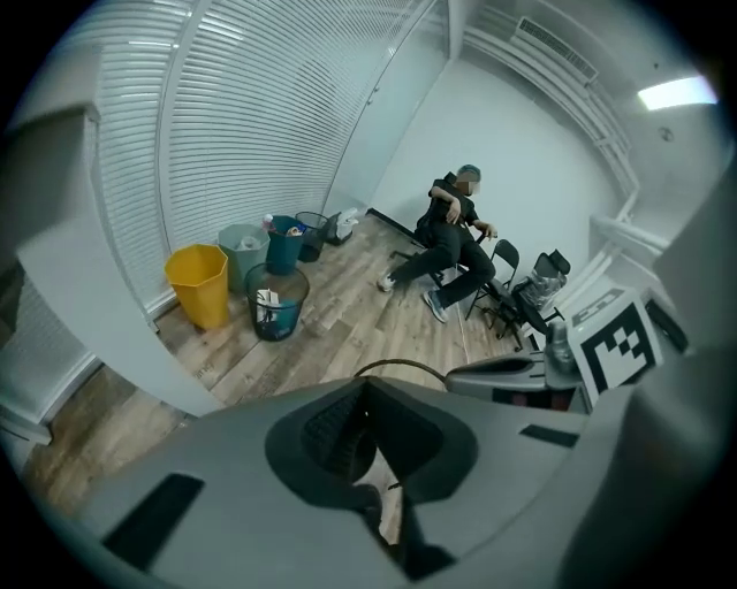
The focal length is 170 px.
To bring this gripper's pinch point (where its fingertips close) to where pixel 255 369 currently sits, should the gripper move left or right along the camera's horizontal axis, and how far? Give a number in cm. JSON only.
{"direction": "left", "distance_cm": 44.2}

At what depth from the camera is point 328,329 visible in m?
0.843

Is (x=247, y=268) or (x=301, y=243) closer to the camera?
(x=247, y=268)

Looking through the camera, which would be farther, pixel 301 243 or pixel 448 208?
pixel 448 208

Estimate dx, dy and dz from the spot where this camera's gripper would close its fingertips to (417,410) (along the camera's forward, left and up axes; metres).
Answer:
(-0.043, -0.013, 0.003)

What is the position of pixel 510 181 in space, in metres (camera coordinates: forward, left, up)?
(1.564, -1.762, 1.429)

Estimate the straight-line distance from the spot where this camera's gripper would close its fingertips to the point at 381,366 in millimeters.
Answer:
782

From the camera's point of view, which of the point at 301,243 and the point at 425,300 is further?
the point at 425,300

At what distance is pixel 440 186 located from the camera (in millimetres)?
1245

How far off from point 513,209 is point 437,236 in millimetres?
1596

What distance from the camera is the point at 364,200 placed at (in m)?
1.981

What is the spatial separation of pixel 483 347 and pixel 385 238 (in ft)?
5.085

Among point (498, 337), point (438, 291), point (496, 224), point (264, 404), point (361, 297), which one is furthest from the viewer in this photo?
point (496, 224)

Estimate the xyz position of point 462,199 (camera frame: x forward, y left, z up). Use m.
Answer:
(1.251, -0.787, 0.813)

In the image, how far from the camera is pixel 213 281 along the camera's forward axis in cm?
44.4

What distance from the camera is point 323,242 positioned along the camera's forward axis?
1.108 meters

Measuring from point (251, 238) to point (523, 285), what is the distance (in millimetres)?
2549

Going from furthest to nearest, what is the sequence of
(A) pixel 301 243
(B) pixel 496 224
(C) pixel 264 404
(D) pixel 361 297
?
1. (B) pixel 496 224
2. (D) pixel 361 297
3. (A) pixel 301 243
4. (C) pixel 264 404

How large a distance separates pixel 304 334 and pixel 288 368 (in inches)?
7.11

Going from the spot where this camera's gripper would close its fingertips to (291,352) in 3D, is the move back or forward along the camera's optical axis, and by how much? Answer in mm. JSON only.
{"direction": "forward", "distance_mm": 571}

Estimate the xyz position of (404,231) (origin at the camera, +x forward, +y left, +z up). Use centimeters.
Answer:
(241.7, -52.2, 93.5)

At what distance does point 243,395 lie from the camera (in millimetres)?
484

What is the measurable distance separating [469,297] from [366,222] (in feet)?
5.211

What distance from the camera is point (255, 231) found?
2.256 feet

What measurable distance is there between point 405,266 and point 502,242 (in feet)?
3.717

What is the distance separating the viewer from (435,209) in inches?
50.52

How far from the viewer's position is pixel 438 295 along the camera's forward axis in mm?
1421
